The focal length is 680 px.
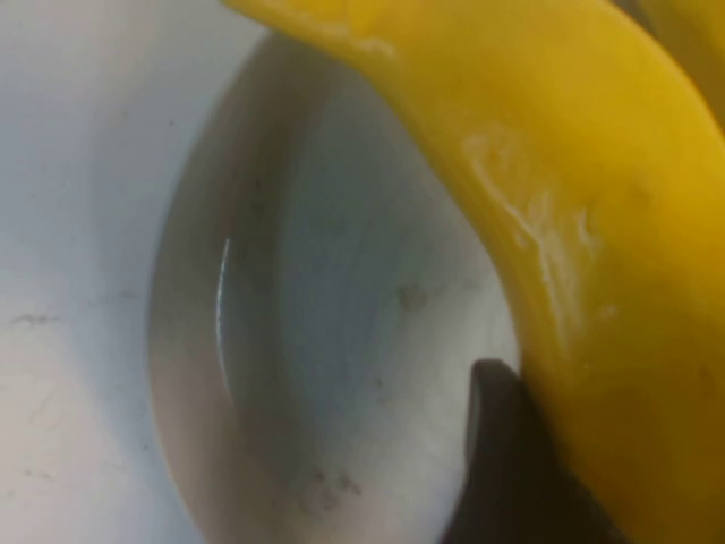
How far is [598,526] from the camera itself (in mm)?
68

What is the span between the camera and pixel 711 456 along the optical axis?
0.286ft

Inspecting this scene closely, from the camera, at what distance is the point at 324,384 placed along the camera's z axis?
161 mm

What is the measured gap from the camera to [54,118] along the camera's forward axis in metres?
0.14

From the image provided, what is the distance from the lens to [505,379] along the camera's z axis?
107mm

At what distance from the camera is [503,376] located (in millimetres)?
108

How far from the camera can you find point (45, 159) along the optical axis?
0.14m

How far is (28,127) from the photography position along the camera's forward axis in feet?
0.47

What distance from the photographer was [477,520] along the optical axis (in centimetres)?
7.0
